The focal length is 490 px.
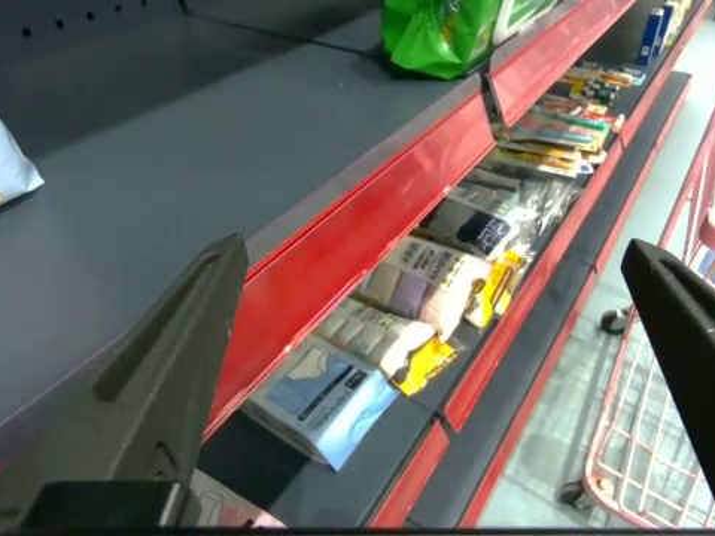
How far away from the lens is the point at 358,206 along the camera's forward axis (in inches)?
9.55

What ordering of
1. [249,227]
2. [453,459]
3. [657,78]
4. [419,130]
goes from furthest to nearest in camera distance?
[657,78] → [453,459] → [419,130] → [249,227]

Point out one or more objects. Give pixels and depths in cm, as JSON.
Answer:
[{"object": "shelf", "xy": [194, 164], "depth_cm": 25.9}]

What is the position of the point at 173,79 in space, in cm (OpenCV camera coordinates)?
(-12.6, -12.9, 34.9)

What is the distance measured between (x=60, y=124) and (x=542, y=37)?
1.122 ft

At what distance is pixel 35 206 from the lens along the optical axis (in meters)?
0.239

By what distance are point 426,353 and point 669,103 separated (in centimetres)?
164.6

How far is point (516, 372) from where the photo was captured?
3.400ft

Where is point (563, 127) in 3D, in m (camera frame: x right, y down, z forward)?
(0.452, -0.307, 1.034)

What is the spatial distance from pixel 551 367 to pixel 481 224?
1.749ft

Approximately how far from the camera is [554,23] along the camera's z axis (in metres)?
0.389

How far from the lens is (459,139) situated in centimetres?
30.4

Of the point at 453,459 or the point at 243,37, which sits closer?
the point at 243,37

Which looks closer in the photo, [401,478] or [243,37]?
[243,37]

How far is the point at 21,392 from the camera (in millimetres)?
163

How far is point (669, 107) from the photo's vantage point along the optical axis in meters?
1.667

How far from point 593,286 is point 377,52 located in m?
1.153

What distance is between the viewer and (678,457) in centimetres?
99.1
